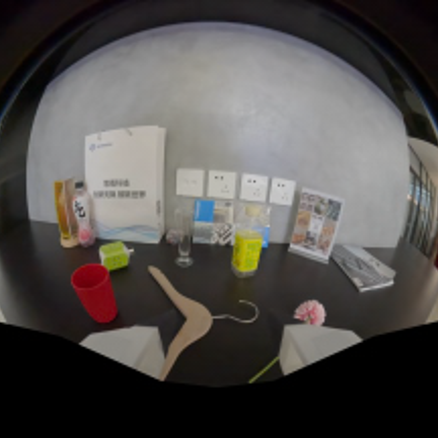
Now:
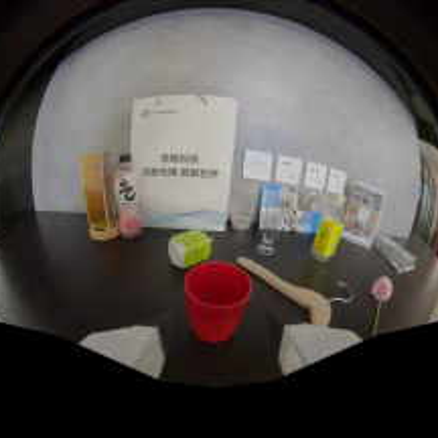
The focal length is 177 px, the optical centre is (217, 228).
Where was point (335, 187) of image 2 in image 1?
[280, 198]
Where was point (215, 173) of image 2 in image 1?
[143, 193]
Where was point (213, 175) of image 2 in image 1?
[142, 195]
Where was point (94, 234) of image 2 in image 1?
[63, 242]
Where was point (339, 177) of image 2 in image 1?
[285, 186]
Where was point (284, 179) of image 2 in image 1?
[218, 193]
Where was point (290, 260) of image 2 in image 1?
[203, 273]
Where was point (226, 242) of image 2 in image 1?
[150, 253]
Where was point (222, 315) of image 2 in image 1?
[82, 295]
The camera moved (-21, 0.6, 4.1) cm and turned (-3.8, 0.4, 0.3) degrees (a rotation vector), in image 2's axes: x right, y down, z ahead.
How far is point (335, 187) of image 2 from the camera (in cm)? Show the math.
Same point in image 1: (280, 198)
Lens distortion: too large to triangulate
Estimated depth ≈ 51.4 cm
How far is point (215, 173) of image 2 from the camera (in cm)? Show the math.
Same point in image 1: (143, 193)
Lens distortion: too large to triangulate
Estimated depth ≈ 41.8 cm
